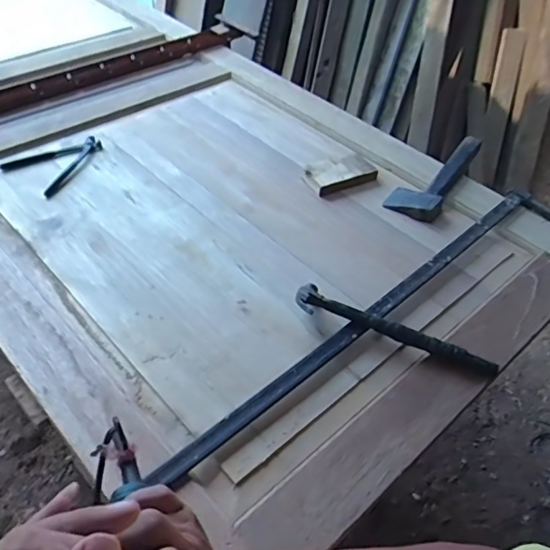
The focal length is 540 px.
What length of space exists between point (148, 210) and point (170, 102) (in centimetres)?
44.3

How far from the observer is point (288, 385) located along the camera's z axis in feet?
2.621

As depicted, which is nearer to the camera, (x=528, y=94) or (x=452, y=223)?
(x=452, y=223)

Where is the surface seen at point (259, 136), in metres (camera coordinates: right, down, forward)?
(-0.038, -0.339, 1.309)

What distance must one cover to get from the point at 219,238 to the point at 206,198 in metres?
0.127

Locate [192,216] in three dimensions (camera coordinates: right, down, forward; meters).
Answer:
(-0.164, -0.117, 1.074)

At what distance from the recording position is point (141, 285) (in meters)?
0.933

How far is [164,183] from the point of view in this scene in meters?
1.145

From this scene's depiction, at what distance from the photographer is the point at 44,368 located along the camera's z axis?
2.626 feet

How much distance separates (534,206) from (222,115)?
750mm

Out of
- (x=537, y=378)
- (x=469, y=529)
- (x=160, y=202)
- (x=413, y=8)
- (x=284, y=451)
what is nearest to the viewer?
(x=284, y=451)

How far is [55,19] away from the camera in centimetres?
183.4

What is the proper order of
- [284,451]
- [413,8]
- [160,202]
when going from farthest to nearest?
[413,8] > [160,202] > [284,451]

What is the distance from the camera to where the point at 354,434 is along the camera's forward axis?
0.739 metres

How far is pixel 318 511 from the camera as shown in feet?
2.265

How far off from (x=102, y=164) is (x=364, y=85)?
4.798ft

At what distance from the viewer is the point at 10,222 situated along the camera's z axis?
1040mm

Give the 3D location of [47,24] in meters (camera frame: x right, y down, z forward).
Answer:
(-0.776, -0.856, 1.834)

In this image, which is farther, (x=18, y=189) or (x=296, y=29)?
(x=296, y=29)

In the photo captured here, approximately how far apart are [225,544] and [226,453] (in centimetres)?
11.7

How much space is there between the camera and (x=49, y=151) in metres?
1.217

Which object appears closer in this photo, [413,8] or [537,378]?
[537,378]

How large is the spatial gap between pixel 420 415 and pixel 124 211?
0.679 metres
